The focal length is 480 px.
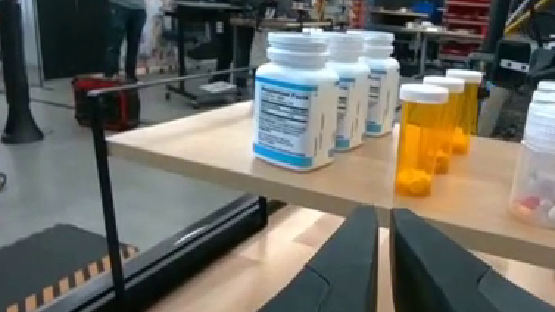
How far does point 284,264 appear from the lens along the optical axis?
15.26 inches

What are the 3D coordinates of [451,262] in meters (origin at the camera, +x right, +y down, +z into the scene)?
(0.028, 0.017, 0.073)

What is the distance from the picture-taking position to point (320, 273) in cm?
7.2

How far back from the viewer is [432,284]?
2.73 inches

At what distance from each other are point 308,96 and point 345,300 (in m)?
0.229

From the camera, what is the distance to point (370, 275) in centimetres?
7.0

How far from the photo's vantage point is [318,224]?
17.54 inches

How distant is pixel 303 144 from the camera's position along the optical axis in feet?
0.964

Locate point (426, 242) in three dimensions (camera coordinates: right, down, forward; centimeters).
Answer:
(2.6, 1.5, 8.2)

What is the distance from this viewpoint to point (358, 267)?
0.240 feet

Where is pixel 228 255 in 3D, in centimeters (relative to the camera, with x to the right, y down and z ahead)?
(-3.8, 8.1, 40.0)

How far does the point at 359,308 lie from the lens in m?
0.061

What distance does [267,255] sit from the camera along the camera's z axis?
1.314 ft

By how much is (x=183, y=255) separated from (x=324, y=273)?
1.061 ft
